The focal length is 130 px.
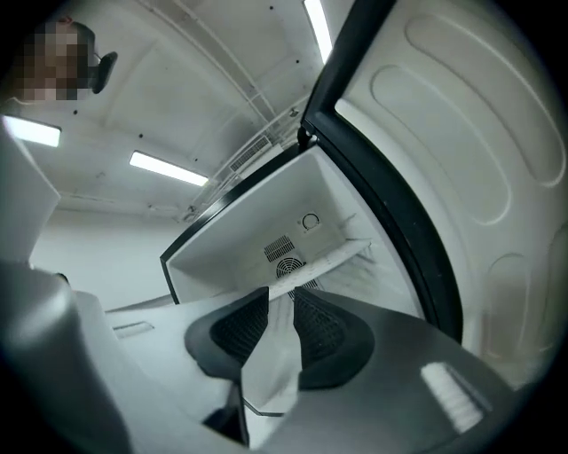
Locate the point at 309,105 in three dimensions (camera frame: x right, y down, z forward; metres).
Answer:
(0.030, -0.139, 0.124)

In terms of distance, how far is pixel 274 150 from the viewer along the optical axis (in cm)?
234.3

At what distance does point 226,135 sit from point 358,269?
9.310 ft

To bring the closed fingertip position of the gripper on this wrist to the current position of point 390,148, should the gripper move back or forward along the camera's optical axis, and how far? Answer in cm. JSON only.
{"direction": "back", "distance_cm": 2.4}

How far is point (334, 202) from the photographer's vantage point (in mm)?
240

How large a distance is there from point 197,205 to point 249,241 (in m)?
3.20

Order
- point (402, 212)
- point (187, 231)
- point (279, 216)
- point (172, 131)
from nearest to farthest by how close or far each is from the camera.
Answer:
point (402, 212), point (187, 231), point (279, 216), point (172, 131)

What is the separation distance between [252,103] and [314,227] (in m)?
2.44

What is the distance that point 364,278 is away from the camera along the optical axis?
0.30m

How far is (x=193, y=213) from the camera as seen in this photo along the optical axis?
291.6 cm

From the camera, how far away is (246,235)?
1.112ft

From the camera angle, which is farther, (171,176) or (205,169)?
(205,169)

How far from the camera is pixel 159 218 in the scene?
2397mm

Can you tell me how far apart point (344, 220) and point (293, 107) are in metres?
2.34

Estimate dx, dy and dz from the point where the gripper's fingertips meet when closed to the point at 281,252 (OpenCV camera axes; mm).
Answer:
(2, 27, 276)

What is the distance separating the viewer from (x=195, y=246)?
0.790ft

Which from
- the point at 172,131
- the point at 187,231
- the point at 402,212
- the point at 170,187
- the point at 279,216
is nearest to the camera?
the point at 402,212

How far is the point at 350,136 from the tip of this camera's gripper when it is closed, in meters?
0.16

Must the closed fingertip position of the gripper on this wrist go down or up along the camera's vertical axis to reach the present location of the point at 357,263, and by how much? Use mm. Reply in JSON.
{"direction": "down", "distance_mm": 47}

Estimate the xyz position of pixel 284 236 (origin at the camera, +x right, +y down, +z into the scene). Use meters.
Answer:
(0.003, 0.034, 0.386)

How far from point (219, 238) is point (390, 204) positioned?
0.948 ft

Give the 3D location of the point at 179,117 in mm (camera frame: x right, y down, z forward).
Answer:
(-1542, -1596, 1363)

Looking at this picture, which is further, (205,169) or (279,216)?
(205,169)

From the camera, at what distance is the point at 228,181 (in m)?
2.82

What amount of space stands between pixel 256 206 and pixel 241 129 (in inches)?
107.95

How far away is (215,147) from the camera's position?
222.4 centimetres

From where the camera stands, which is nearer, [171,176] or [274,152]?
[171,176]
